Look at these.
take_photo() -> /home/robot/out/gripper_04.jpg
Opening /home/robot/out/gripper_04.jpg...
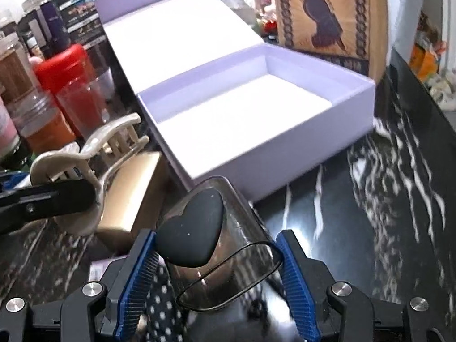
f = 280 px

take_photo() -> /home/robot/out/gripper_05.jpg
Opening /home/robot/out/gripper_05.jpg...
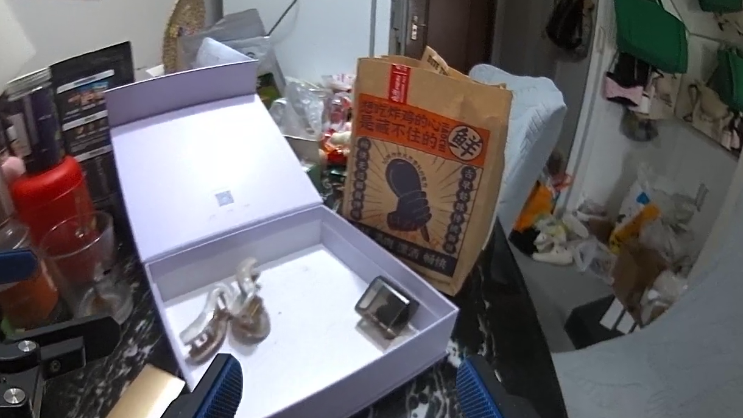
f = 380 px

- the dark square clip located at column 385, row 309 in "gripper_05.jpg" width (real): 5.0 cm.
